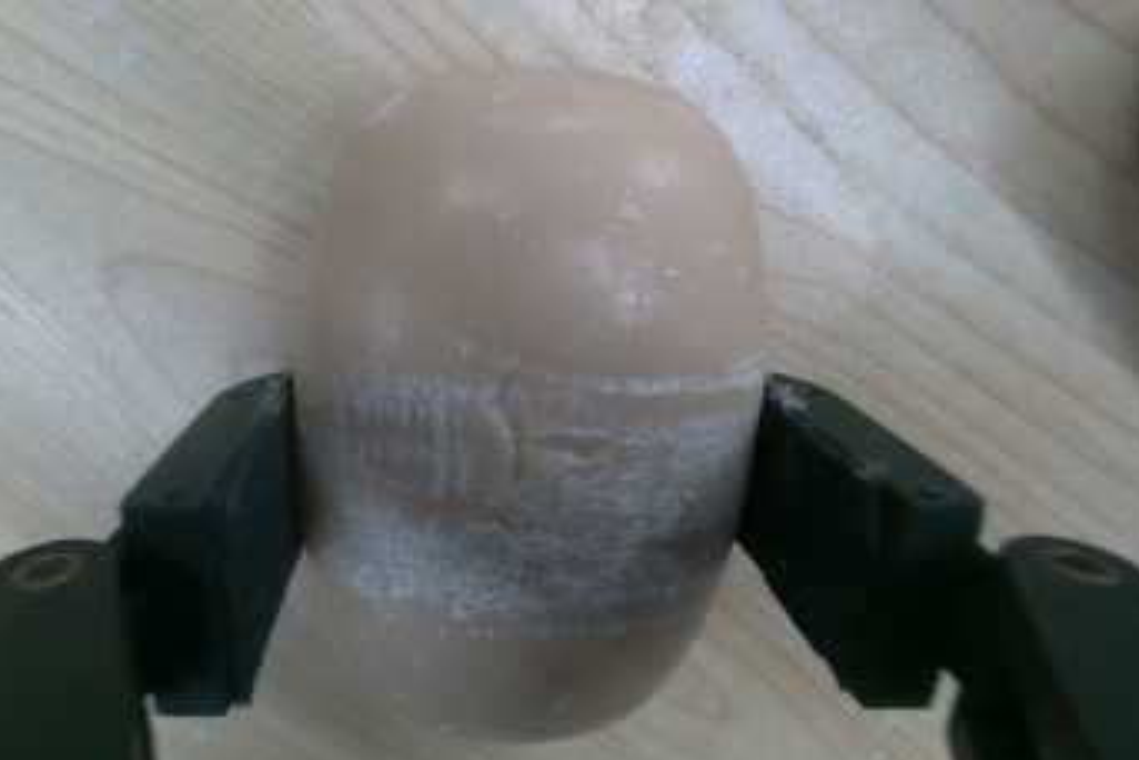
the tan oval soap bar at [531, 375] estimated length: 7.3 cm
